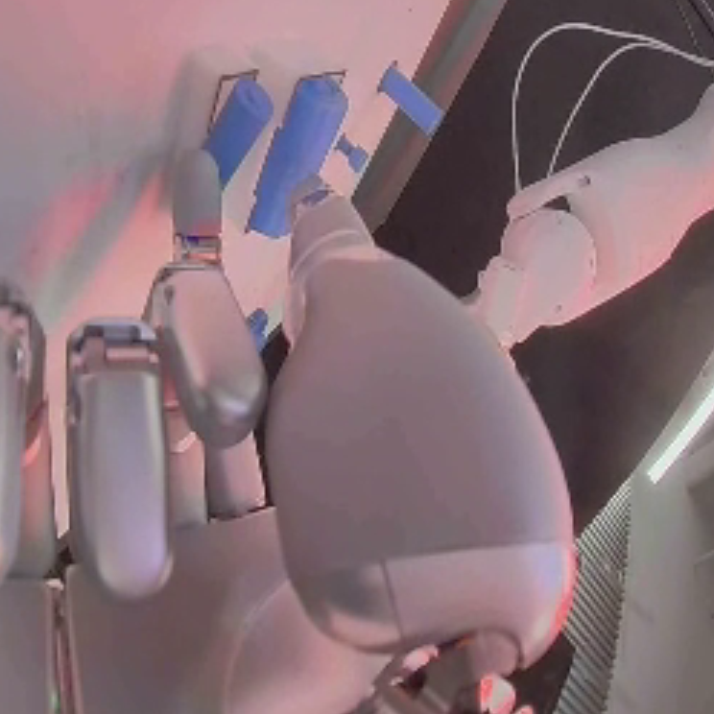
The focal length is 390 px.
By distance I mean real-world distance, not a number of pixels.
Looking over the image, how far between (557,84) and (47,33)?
0.76 meters

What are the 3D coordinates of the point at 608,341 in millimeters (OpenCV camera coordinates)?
(642, -12, 905)

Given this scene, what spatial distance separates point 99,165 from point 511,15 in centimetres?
72.2

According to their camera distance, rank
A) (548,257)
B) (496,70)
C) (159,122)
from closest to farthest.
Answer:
(159,122), (548,257), (496,70)

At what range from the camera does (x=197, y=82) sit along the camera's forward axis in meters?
0.10

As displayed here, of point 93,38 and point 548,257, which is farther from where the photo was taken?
point 548,257

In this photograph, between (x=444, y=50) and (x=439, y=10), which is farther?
(x=444, y=50)

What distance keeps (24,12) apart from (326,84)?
0.11 meters

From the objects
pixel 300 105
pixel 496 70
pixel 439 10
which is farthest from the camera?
pixel 496 70

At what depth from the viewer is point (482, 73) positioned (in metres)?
0.62

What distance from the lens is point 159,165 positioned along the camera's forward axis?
11.0cm

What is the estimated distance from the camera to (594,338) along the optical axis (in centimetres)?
91.3

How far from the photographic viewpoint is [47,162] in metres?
0.07

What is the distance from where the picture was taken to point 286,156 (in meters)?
0.14

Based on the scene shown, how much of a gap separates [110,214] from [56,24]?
5.8cm

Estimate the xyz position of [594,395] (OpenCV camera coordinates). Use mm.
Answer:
(643, 99, 978)

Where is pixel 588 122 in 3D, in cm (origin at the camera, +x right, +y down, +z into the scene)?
(44.0, -31.6, 60.5)

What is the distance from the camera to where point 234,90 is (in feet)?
0.33

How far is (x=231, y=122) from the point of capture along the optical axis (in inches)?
4.18

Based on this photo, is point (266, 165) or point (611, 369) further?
point (611, 369)

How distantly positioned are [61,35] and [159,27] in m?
0.03

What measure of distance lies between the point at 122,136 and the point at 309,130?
0.07 m

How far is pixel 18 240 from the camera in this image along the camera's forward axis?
75 millimetres
